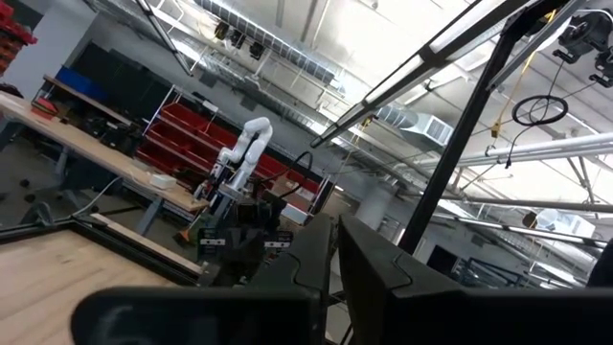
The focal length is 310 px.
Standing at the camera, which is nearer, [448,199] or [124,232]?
[124,232]

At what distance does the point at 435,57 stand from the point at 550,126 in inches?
75.43

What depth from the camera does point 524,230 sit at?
434.2cm

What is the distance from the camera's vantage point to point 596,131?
277.4cm

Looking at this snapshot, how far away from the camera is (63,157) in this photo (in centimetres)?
305.5

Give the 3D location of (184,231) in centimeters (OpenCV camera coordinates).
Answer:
(-172.3, 77.3, 429.2)

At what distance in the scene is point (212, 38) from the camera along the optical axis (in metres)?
4.466

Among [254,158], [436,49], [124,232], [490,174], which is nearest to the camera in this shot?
[124,232]

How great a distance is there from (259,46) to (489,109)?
10.486 ft

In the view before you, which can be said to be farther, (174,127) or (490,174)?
(174,127)

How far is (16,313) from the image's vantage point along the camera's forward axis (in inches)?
15.52

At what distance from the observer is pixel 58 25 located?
4.520 meters

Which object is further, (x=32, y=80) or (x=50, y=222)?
(x=32, y=80)

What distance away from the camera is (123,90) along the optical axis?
4.706 meters

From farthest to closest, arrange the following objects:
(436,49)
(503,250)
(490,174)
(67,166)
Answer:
(503,250) → (490,174) → (67,166) → (436,49)

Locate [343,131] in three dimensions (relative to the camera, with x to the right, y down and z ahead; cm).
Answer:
(51.0, -64.3, 455.8)

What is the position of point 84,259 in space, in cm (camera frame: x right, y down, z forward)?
(-43.8, 16.3, 60.1)

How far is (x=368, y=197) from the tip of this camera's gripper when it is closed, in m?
4.974

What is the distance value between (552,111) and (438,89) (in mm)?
1348

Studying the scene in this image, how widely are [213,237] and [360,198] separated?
448.9 cm

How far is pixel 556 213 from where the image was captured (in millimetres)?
4072

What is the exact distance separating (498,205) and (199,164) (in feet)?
14.673

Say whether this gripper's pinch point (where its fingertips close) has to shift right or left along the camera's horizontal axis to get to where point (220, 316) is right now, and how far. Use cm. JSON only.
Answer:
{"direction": "left", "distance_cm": 2.0}

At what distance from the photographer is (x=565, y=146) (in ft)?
9.205

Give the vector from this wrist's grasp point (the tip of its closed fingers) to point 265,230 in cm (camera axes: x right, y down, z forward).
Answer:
(-10.0, 9.6, 54.4)

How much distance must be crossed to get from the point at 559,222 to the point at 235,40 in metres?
5.115

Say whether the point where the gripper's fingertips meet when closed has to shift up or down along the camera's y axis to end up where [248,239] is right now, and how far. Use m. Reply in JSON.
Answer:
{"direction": "down", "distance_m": 0.095}
